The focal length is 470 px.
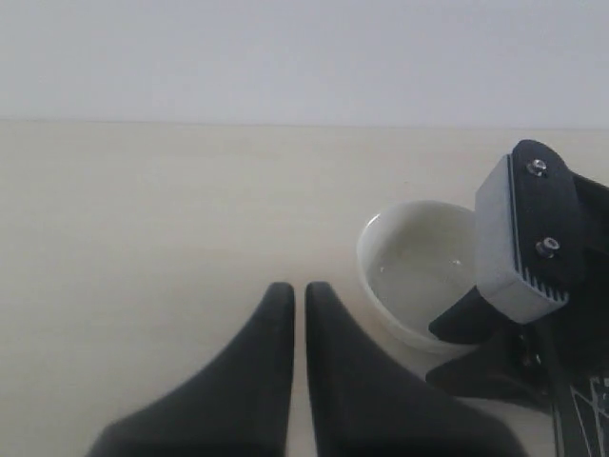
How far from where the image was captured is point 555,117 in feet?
2.154

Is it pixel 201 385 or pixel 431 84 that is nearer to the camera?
pixel 201 385

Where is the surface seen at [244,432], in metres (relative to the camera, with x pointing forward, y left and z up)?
(0.053, 0.007, -0.025)

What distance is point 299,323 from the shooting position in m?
0.108

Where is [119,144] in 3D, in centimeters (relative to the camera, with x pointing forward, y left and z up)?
(59.5, 23.2, 8.0)

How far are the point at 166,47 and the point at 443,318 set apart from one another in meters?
0.488

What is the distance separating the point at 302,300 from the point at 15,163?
559 millimetres

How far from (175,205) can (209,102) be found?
197 millimetres

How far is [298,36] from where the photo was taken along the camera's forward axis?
591 mm

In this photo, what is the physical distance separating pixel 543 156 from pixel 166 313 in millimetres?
284

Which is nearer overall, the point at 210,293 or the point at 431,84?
the point at 210,293

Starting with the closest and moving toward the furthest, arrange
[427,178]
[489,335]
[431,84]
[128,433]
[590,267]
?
1. [128,433]
2. [590,267]
3. [489,335]
4. [427,178]
5. [431,84]

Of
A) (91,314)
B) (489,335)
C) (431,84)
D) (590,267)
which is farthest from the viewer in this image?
(431,84)

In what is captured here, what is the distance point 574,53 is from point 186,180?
0.522 m

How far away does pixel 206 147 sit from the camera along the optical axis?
59.5 cm

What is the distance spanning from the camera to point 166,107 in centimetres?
63.4

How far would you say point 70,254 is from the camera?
421 millimetres

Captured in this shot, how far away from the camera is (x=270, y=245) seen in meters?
0.441

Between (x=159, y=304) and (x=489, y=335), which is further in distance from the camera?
(x=159, y=304)

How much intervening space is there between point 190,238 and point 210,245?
22 mm

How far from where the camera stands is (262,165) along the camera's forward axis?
56.7cm

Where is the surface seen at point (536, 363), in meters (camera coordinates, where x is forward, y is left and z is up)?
(0.217, -0.107, -0.071)

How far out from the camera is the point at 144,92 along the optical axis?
2.043 feet
